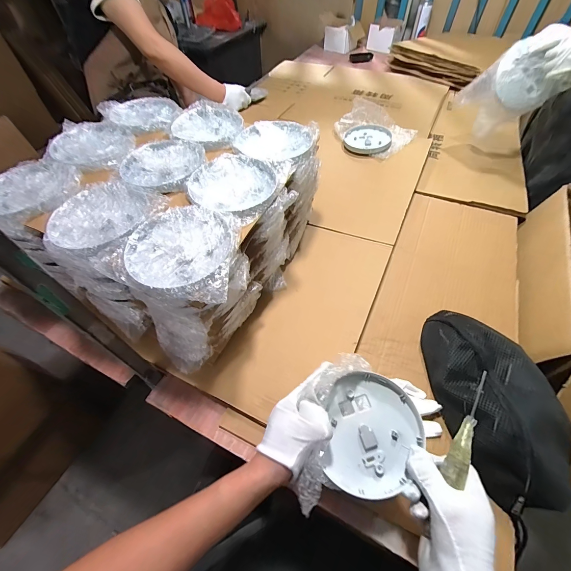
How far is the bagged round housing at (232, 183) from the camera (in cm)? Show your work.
Opposite edges: (186, 183), (278, 183)
Real span ≈ 14.6 cm
Apparent span = 278 - 186 = 92 px
Focal length ≈ 280 px
Depth = focal length · real span / apparent span = 280 · 14.6 / 92 = 44.4 cm
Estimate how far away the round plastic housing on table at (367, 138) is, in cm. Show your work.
Opposite edges: (342, 140), (391, 140)
Real span ≈ 14.5 cm
Apparent span = 391 - 342 = 49 px
Depth = focal length · real span / apparent span = 280 · 14.5 / 49 = 82.9 cm
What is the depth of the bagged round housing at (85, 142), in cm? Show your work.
Opposite edges: (48, 144), (135, 146)
Real span ≈ 15.5 cm
Apparent span = √((135 - 48)² + (146 - 144)²) = 87 px
Depth = focal length · real span / apparent span = 280 · 15.5 / 87 = 49.9 cm
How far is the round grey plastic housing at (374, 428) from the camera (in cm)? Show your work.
Opposite edges: (371, 372), (371, 500)
Real span ≈ 16.0 cm
Apparent span = 500 - 372 = 128 px
Depth = focal length · real span / apparent span = 280 · 16.0 / 128 = 35.0 cm
